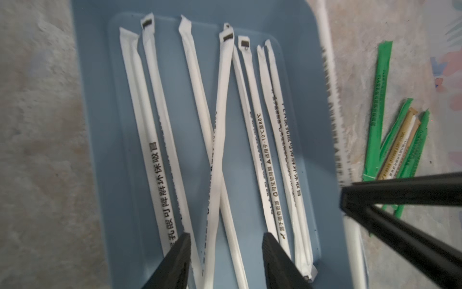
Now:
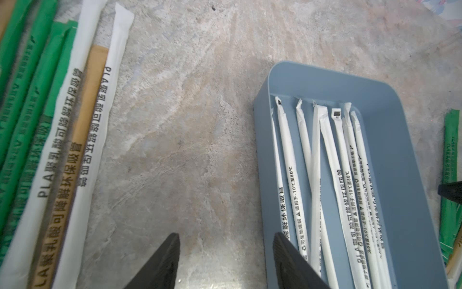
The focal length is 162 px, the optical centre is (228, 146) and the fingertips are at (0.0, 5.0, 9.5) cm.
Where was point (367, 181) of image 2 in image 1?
[282, 124]
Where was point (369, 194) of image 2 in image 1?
[285, 138]
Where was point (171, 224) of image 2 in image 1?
out of view
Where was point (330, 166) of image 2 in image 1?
[242, 107]
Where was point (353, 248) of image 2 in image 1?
[267, 200]
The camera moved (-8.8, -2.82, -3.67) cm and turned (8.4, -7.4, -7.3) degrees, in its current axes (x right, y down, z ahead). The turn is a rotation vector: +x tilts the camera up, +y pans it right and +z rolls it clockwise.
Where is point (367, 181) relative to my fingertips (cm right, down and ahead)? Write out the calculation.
Match in image 1: (282, 124)
Lens distortion: small
Corrected for the turn = (282, 124) rotated by (-8.4, 7.4, 7.3) degrees = (307, 156)
Disparity in x = 307 - 367 = -60 px
Pixels from centre = 307 - 228 = 79 px
Depth = (focal length · move right - pixels from centre · move ahead) / disparity = (162 · (-8.8) - 79 · (-3.67)) / (-60) = (-1425.6 - (-289.93)) / (-60) = -1135.67 / (-60) = 18.9 cm
Right of the camera ≈ 16.2 cm
Down from the camera ≈ 3.9 cm
From the fingertips = (right, down, depth) - fingertips = (16.2, 3.9, 18.9) - (0.0, 5.0, 9.5) = (16.2, -1.1, 9.4) cm
Is that point where the fingertips would close? no
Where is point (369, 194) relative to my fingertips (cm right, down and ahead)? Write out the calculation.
Match in image 1: (285, 138)
Lens distortion: small
Corrected for the turn = (285, 138) rotated by (-8.4, 7.4, 7.3) degrees = (309, 171)
Disparity in x = 309 - 369 = -60 px
Pixels from centre = 309 - 228 = 81 px
Depth = (focal length · move right - pixels from centre · move ahead) / disparity = (162 · (-8.8) - 81 · (-3.67)) / (-60) = (-1425.6 - (-297.27)) / (-60) = -1128.33 / (-60) = 18.8 cm
Right of the camera ≈ 16.4 cm
Down from the camera ≈ 5.2 cm
From the fingertips = (right, down, depth) - fingertips = (16.4, 5.2, 18.8) - (0.0, 5.0, 9.5) = (16.4, 0.2, 9.3) cm
Is that point where the fingertips would close? no
